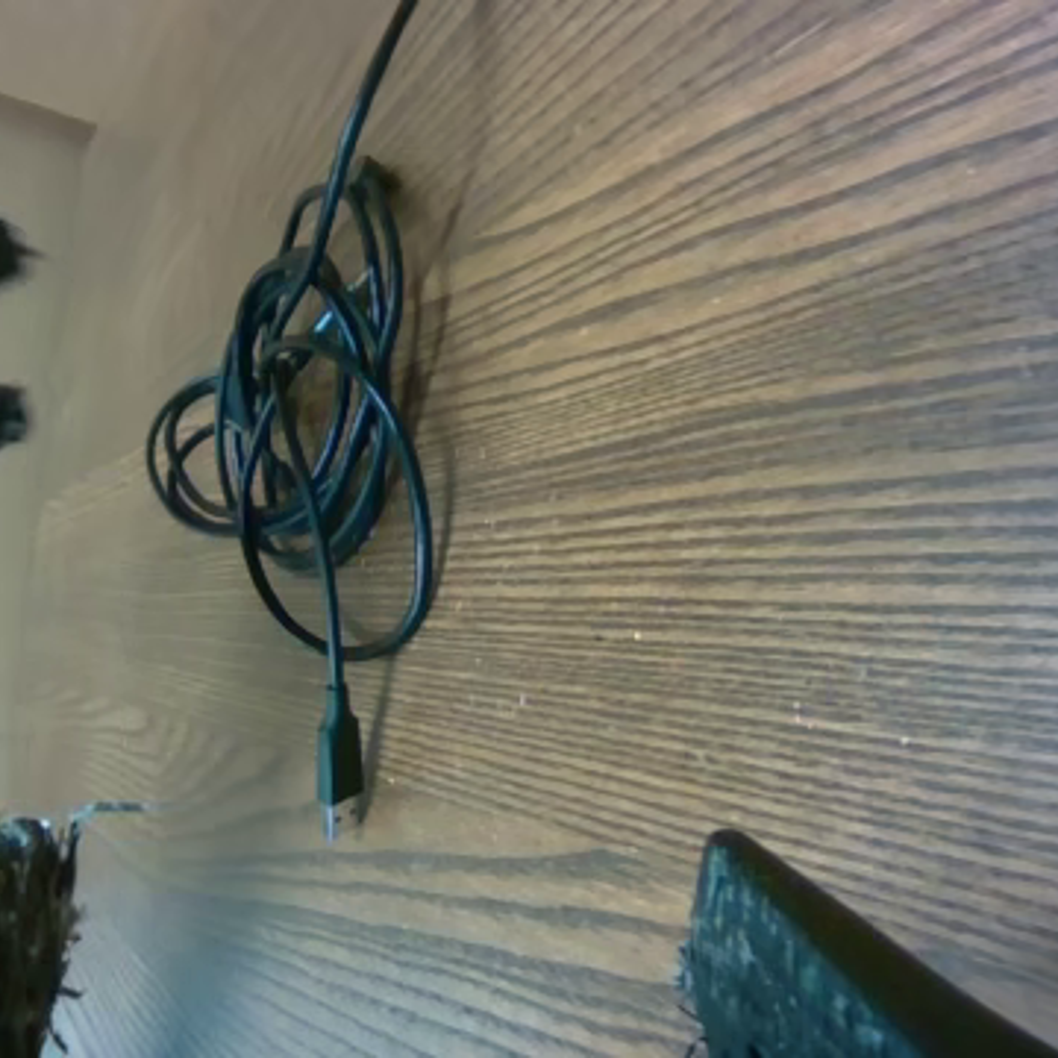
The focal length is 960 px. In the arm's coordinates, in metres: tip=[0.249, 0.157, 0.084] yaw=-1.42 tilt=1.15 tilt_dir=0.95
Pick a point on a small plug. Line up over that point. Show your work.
Small plug: at (339, 745)
Where the gripper would land: (944, 843)
Error right in the picture ≈ -0.184 m
Error up in the picture ≈ 0.020 m
Picture right, in the arm's axes = (cos(yaw), sin(yaw)) = (cos(-1.42), sin(-1.42)) = (0.150, -0.989)
Picture up, in the arm's axes = (-sin(yaw), cos(yaw)) = (0.989, 0.150)
Move = error right × picture right + error up × picture up = -0.184 × (0.150, -0.989) + 0.020 × (0.989, 0.150) = (-0.008, 0.185) m
Goal = tip + move = (0.249, 0.157) + (-0.008, 0.185) = (0.241, 0.342) m
Length of the move = √((-0.008)² + 0.185²) = 0.185 m
Lined up already (within 0.02 m)? 0.185 ≥ 0.02, so no
